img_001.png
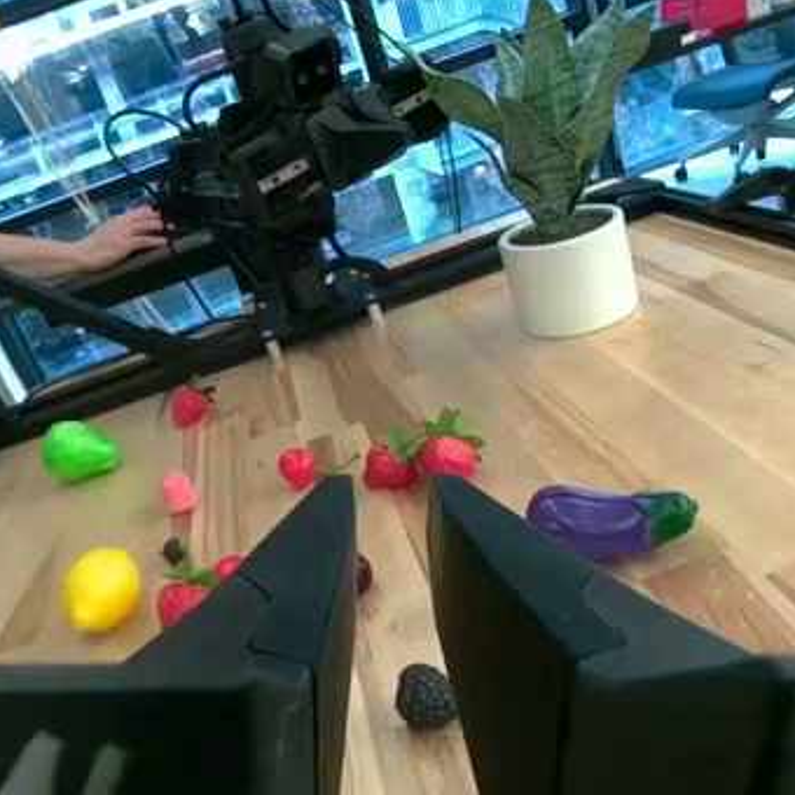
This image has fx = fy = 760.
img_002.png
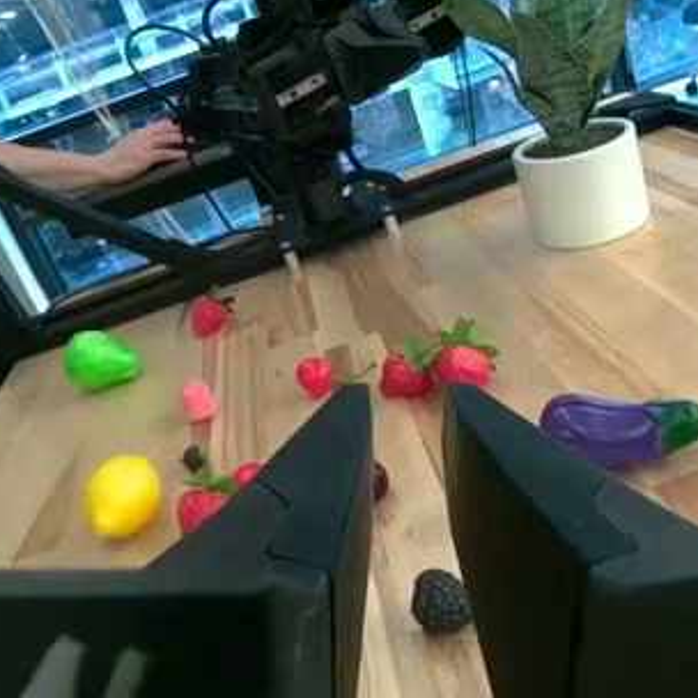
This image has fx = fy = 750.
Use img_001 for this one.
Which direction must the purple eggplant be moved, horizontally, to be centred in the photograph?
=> left
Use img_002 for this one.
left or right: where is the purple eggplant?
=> right
